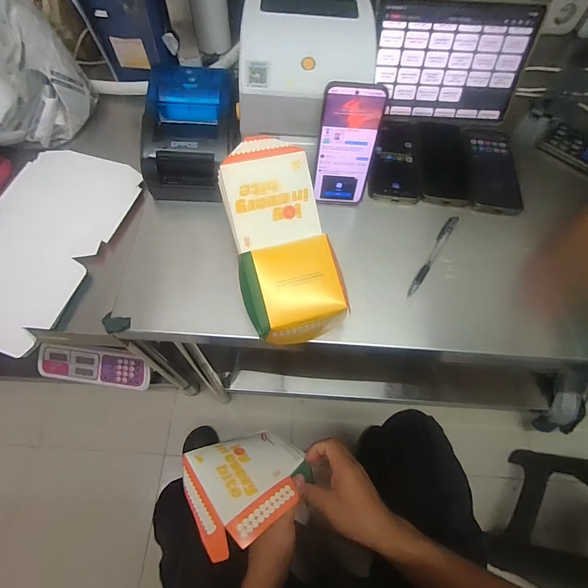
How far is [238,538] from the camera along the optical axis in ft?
1.41

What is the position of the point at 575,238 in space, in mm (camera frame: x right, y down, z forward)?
(479, -94, 600)

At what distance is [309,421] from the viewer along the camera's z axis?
117.0 centimetres

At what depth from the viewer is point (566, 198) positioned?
0.60 meters

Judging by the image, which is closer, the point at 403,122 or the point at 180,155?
the point at 180,155

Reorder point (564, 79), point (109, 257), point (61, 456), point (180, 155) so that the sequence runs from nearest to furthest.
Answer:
point (180, 155) < point (109, 257) < point (564, 79) < point (61, 456)

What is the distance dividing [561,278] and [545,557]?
2.149 ft

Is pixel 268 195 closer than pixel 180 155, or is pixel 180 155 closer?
pixel 268 195

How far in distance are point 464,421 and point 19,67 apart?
135.3 cm

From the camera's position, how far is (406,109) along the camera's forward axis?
60.6 centimetres

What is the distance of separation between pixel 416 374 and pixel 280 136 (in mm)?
832

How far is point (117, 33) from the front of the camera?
1.899 feet

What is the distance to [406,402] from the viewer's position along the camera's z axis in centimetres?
107.8

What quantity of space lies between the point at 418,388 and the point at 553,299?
0.49 metres

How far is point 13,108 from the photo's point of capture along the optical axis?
0.51 meters

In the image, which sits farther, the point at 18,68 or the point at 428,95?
the point at 428,95

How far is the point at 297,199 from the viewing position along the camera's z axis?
433 mm

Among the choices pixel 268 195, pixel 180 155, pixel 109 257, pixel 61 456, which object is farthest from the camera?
pixel 61 456

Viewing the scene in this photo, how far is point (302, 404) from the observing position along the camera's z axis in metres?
1.18

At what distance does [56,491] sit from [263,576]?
1.06 meters

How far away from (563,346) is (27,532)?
151.1 centimetres

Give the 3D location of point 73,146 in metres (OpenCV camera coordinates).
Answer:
(-0.386, -0.257, 0.598)

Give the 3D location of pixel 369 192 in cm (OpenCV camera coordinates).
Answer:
(11.8, -15.8, 54.4)
